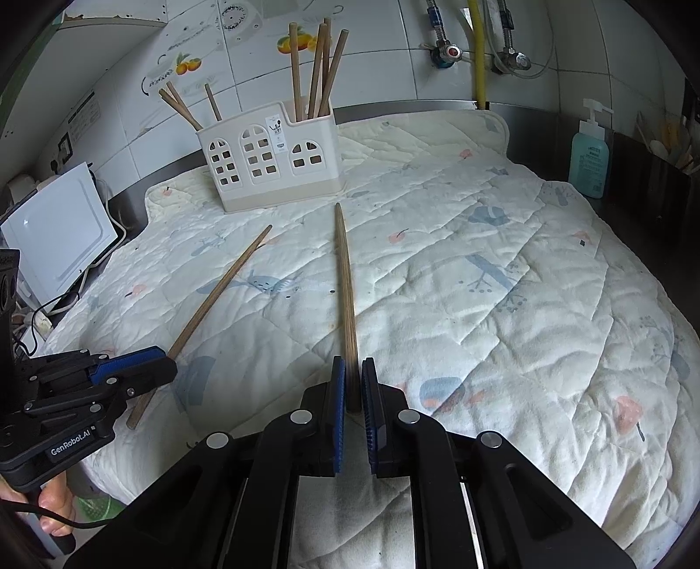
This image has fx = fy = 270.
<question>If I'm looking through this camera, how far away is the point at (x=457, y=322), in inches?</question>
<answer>5.6</answer>
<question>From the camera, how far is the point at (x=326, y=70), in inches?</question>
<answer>8.4</answer>
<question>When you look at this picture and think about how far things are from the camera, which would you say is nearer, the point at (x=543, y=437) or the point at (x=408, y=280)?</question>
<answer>point at (x=543, y=437)</answer>
